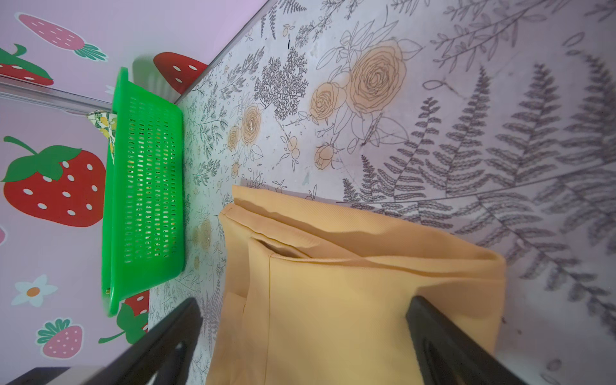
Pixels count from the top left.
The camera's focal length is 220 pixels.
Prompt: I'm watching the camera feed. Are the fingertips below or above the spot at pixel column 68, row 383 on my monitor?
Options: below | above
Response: above

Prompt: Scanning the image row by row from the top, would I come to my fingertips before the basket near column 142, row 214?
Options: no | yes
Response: no

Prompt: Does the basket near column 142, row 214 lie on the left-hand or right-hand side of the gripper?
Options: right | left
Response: left

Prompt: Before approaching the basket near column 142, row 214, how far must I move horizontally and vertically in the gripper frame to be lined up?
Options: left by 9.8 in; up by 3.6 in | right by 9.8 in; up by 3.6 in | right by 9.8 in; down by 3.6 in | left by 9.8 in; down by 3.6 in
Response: left by 9.8 in; down by 3.6 in

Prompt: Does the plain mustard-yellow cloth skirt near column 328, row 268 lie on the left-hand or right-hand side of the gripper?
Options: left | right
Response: right

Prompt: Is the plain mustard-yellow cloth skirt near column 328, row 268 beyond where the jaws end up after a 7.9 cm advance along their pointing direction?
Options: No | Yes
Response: No

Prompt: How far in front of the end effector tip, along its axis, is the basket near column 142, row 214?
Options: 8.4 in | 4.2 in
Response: 8.4 in

